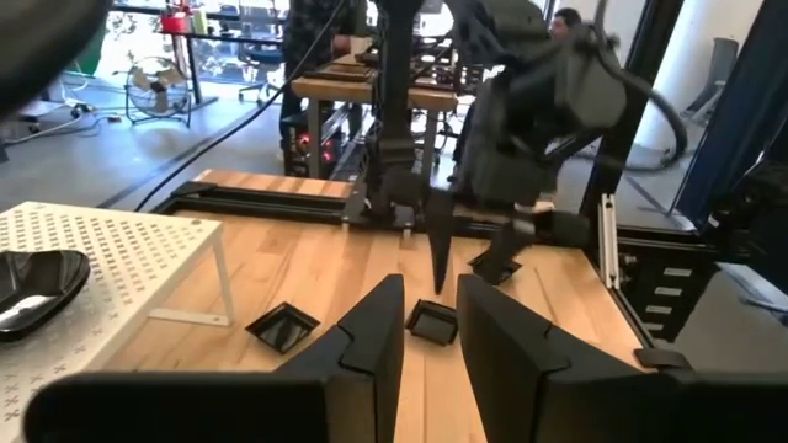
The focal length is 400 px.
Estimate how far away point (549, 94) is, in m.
0.30
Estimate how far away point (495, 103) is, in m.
0.34
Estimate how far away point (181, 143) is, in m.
3.27
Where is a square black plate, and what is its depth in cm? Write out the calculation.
Location: (286, 325)
Opposite edges: (266, 342), (298, 310)
Apparent span = √((298 − 266)² + (342 − 310)²) = 45 px
Actual span ≈ 5.3 cm
Depth = focal length × actual span / apparent span = 400 × 5.3 / 45 = 47.1 cm
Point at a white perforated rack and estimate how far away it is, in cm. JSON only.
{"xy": [143, 247], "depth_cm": 36.9}
